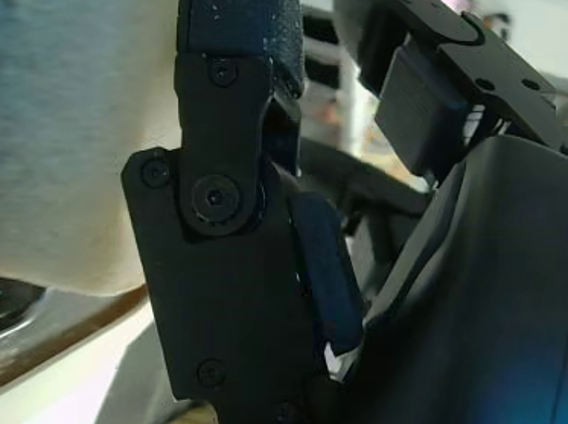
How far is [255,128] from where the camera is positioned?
0.08m

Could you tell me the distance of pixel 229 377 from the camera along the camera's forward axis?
7.4cm

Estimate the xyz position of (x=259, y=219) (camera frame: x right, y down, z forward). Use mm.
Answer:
(-4, 1, 76)

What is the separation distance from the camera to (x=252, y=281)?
0.246 ft

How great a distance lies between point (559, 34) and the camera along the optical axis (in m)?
2.67

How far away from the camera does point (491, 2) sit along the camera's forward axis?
2.70m

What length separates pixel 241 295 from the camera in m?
0.07

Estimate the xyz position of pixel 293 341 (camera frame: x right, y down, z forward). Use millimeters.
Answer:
(2, 21, 73)

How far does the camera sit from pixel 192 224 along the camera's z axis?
76 mm

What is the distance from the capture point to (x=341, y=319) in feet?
0.25

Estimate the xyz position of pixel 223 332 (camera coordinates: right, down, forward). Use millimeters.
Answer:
(-10, 20, 75)

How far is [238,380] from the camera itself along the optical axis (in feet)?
0.24
